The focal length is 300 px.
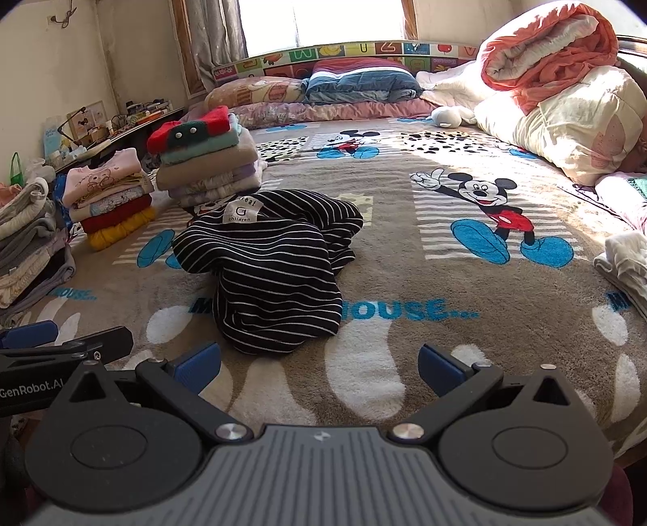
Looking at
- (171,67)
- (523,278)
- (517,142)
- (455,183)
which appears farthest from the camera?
(171,67)

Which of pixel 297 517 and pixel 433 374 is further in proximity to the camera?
pixel 433 374

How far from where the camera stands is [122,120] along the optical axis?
1.642 meters

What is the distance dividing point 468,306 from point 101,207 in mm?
734

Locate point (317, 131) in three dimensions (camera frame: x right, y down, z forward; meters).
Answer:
(-0.008, -0.562, 1.113)

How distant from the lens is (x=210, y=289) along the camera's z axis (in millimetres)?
413

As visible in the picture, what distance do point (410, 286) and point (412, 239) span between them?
10.8 centimetres

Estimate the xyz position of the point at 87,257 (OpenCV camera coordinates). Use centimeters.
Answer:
(-56.7, -3.8, 57.5)

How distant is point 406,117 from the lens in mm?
1186

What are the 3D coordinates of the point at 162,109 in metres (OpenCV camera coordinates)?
(-1.112, -1.152, 1.689)

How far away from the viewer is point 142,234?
61.0cm

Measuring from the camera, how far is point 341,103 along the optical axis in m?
1.262

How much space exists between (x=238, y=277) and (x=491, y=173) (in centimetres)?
63.1

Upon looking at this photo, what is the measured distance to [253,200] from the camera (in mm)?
393

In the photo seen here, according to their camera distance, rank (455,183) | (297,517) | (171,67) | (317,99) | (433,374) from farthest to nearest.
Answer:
(171,67), (317,99), (455,183), (433,374), (297,517)

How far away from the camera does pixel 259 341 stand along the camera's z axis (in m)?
0.309

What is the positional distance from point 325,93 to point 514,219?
3.734ft

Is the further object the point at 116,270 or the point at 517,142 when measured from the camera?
the point at 517,142

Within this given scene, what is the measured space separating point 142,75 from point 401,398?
2.542 metres

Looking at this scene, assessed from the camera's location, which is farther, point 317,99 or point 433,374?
point 317,99

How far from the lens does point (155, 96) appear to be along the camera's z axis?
1737 mm

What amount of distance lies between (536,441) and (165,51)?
2.460m

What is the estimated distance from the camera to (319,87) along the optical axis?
4.078 feet
